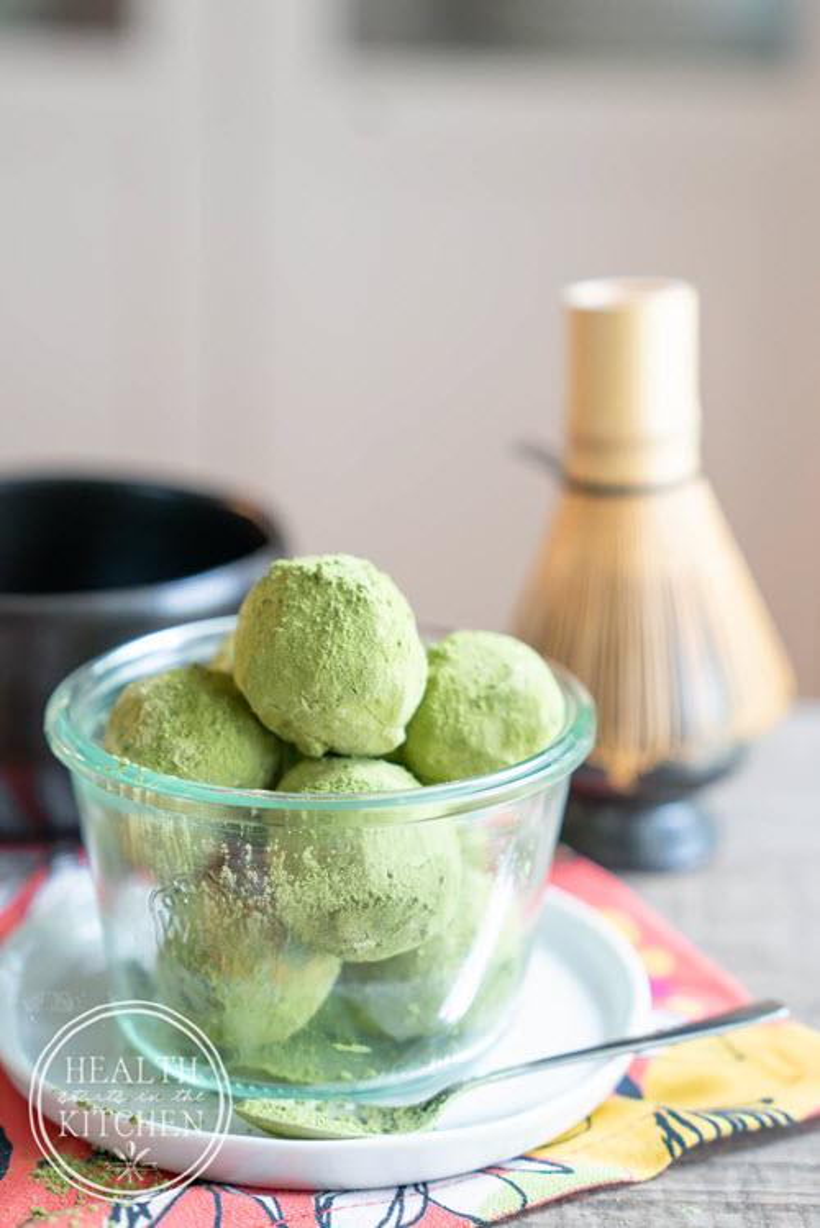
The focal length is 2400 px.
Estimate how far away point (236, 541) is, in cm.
63.6
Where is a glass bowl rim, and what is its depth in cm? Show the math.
Pixel: (227, 797)
Edge pixels: (45, 723), (571, 768)
Apparent size = √((571 - 45)² + (768 - 723)²) = 528 px
Physical size ≈ 10.3 cm
Depth = focal length · physical size / apparent size = 2400 · 10.3 / 528 = 46.8 cm
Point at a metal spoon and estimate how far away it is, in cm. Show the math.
Pixel: (427, 1109)
Edge pixels: (259, 1128), (786, 1010)
Apparent size = √((786 - 259)² + (1128 - 1010)²) = 540 px
Physical size ≈ 10.3 cm
Depth = focal length · physical size / apparent size = 2400 · 10.3 / 540 = 45.8 cm
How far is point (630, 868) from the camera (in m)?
0.601
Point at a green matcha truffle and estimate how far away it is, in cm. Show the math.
Pixel: (363, 866)
Edge pixels: (305, 759), (407, 950)
Apparent size = √((407 - 305)² + (950 - 759)²) = 217 px
Physical size ≈ 4.0 cm
Depth = focal length · physical size / apparent size = 2400 · 4.0 / 217 = 44.2 cm
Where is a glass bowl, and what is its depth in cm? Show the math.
Pixel: (312, 899)
Edge pixels: (86, 835), (528, 953)
Apparent size = √((528 - 86)² + (953 - 835)²) = 457 px
Physical size ≈ 8.8 cm
Depth = focal length · physical size / apparent size = 2400 · 8.8 / 457 = 46.2 cm
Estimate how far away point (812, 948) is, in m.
0.558
